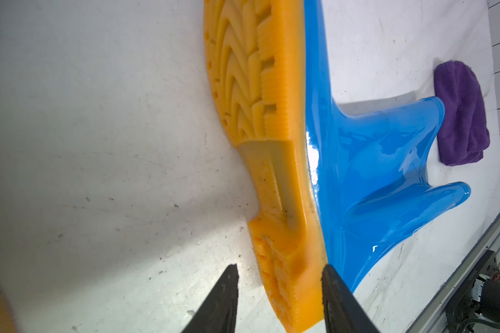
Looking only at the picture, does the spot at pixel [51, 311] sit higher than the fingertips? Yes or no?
no
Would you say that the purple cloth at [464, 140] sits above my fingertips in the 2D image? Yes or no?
yes
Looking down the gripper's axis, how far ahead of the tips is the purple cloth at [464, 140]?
215 mm
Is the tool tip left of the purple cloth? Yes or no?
yes
